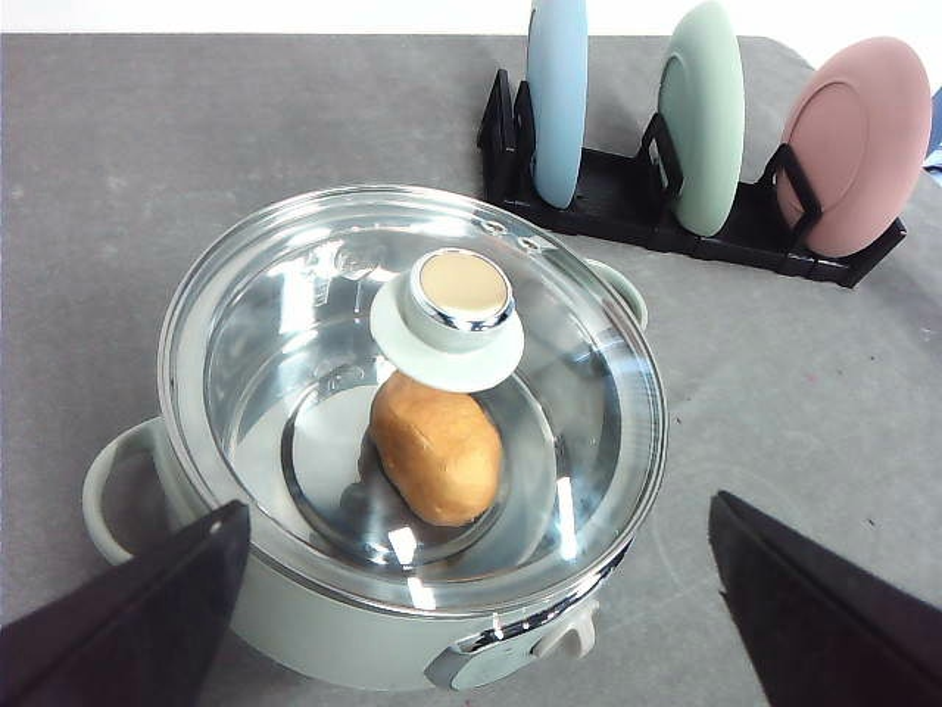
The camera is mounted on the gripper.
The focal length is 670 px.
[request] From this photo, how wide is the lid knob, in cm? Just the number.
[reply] 6.1
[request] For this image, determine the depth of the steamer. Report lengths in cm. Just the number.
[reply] 26.6
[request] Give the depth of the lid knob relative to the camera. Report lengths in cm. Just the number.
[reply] 27.8
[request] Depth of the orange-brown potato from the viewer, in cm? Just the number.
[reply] 34.7
